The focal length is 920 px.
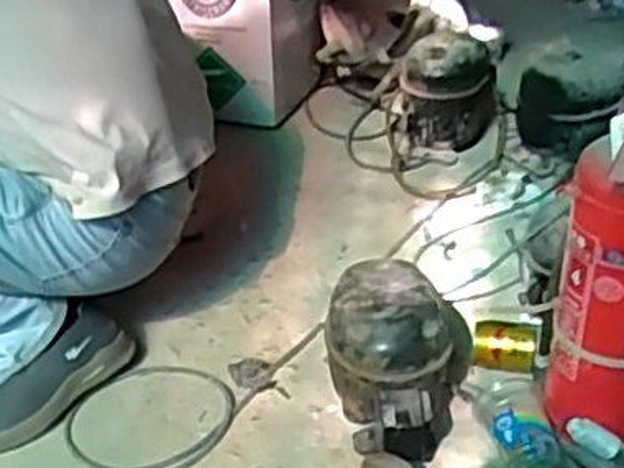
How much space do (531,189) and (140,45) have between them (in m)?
0.779

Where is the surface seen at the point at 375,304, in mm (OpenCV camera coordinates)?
(73, 84, 1096)

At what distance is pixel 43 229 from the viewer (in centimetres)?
103.3

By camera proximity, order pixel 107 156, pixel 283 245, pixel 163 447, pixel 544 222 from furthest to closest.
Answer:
pixel 283 245, pixel 544 222, pixel 163 447, pixel 107 156

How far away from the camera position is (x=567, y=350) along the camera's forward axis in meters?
1.079

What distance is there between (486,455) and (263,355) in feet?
1.080

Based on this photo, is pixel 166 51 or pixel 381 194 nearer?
pixel 166 51

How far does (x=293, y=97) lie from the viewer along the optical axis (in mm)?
1924

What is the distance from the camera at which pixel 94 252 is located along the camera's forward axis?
1.075m

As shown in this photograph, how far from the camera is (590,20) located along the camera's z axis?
2.123 meters

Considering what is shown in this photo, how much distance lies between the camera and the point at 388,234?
1.535 meters

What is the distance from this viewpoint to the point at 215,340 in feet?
4.321

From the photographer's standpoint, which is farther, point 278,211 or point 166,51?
point 278,211

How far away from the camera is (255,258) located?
1474 millimetres

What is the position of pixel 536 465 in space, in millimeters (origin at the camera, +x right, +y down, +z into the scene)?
(257, 269, 1082)

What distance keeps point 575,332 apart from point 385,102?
0.773m

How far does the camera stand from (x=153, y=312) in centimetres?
135.5

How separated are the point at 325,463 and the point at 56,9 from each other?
62.4 centimetres

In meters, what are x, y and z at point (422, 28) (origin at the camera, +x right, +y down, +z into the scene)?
(0.207, -0.389, 1.813)

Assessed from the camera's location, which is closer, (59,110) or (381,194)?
(59,110)

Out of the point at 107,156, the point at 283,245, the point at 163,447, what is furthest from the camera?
the point at 283,245

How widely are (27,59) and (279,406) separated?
539 mm

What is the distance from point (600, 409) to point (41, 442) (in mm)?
682
